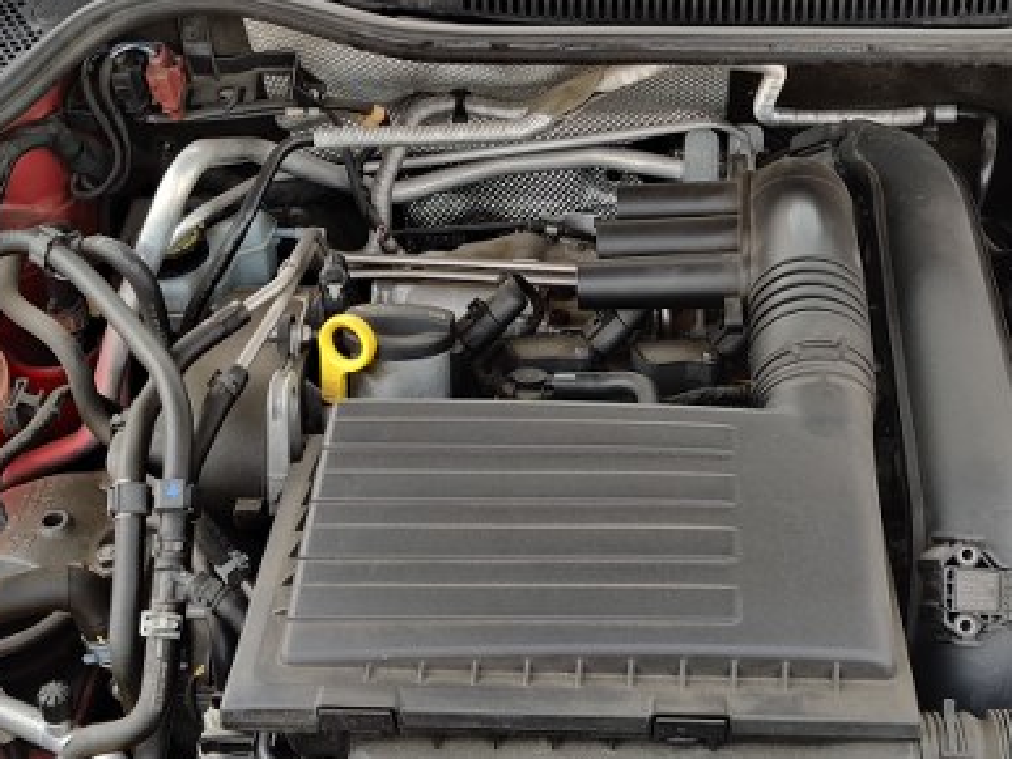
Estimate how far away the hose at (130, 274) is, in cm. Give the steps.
Endpoints: (82, 236), (173, 335)
Real size ≈ 7.6 cm
Size in pixels = √((173 - 82)² + (335 - 236)²) = 134 px
Focal length ≈ 1630 px
Depth = focal length · real size / size in pixels = 1630 · 7.6 / 134 = 92.4 cm
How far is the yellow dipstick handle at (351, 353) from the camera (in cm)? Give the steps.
Endpoints: (342, 312), (342, 402)
Real size ≈ 5.2 cm
Size in pixels = 402 - 312 = 90 px
Depth = focal length · real size / size in pixels = 1630 · 5.2 / 90 = 94.2 cm
